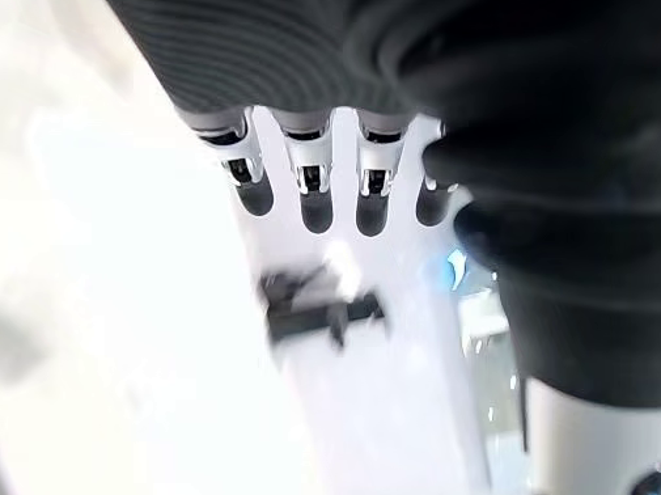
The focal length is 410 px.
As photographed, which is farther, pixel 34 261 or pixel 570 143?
pixel 34 261

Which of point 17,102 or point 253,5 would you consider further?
point 17,102

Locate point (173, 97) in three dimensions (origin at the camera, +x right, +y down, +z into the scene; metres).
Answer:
(-0.033, -0.032, 0.093)

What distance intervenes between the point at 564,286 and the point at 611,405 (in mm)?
28

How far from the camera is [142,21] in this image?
2.75 inches

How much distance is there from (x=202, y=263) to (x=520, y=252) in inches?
21.51

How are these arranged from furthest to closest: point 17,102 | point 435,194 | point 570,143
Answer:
point 17,102, point 435,194, point 570,143

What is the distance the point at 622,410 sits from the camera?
64 mm

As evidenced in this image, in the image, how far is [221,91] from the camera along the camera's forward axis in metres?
0.088

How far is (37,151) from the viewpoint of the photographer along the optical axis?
25.3 centimetres

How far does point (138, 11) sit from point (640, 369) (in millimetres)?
92

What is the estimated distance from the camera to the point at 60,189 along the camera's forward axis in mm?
278

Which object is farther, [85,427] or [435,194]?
[85,427]

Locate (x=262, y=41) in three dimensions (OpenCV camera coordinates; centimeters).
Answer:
(-1.1, -3.2, 6.9)

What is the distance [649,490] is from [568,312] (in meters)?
0.041

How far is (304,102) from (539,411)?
0.081m

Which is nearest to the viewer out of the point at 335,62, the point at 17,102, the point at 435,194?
the point at 335,62

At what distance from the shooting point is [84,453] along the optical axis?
263 mm

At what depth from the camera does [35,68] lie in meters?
0.250

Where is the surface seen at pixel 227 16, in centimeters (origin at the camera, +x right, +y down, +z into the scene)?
(-1.5, -3.4, 6.5)

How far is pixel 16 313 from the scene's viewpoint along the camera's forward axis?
237mm

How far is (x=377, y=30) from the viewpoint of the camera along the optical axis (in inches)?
2.27
